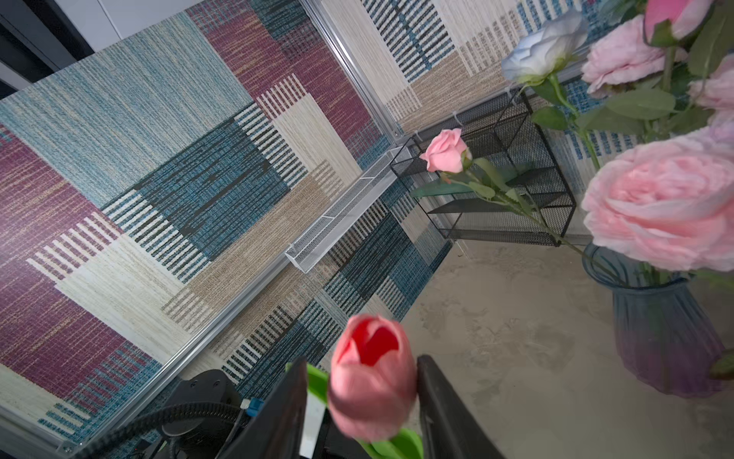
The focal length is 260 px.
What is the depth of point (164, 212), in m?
0.573
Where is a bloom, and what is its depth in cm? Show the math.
Position in the image: (373, 380)
Edges: (330, 373), (416, 384)
Span in the image = sqrt((416 - 330)^2 + (384 - 373)^2) = 87 px
True span: about 3.0 cm
Depth = focal length * true span / span in the image = 260 * 3.0 / 87 = 9.0 cm
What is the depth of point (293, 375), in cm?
8.3
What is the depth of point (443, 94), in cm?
63.9
